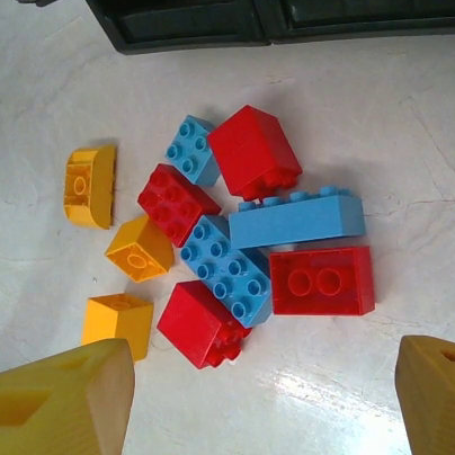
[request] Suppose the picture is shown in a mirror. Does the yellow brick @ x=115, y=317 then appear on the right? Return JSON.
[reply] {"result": "yes"}
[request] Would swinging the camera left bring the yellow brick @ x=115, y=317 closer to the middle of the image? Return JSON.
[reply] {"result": "yes"}
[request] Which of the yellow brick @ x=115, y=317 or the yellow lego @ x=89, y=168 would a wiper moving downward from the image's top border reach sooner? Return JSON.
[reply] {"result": "the yellow lego"}
